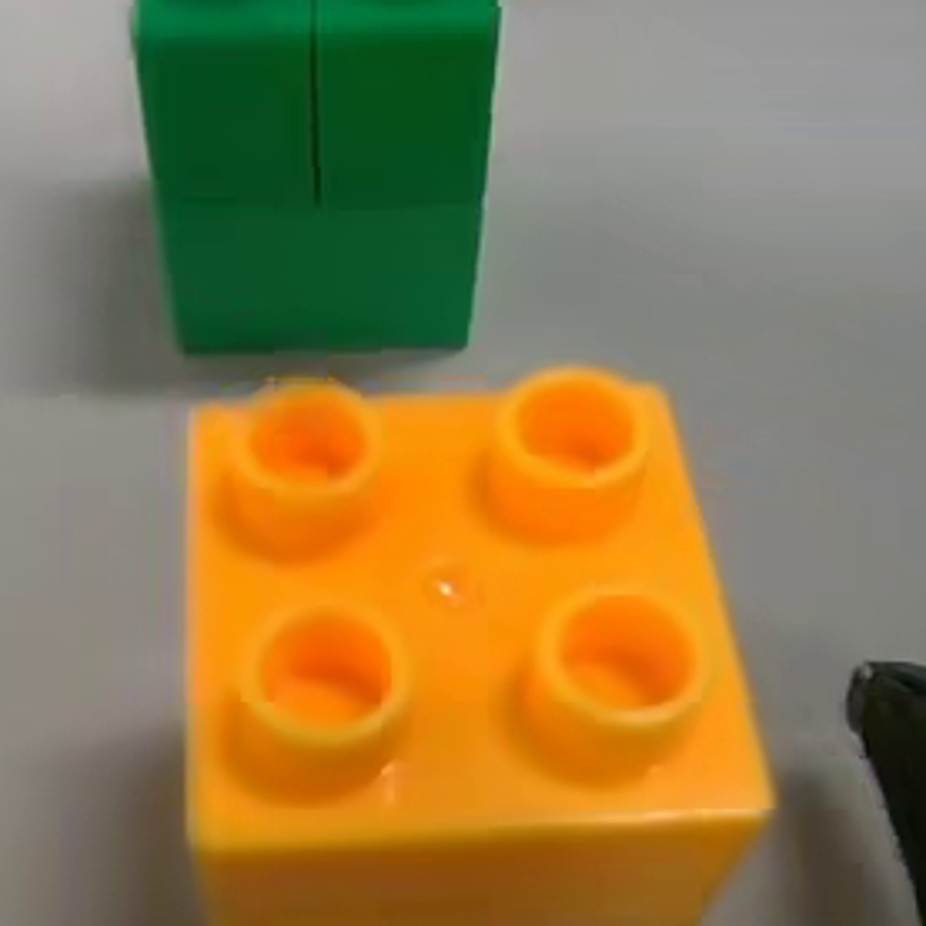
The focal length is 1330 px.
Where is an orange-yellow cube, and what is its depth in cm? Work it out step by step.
Location: (479, 783)
Opposite edges: (190, 718), (748, 692)
Size in the image = √((748 − 190)² + (718 − 692)²) = 559 px
True size ≈ 3.2 cm
Depth = focal length × true size / size in the image = 1330 × 3.2 / 559 = 7.6 cm
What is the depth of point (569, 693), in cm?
7.1
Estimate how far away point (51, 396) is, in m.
0.133
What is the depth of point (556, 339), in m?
0.134
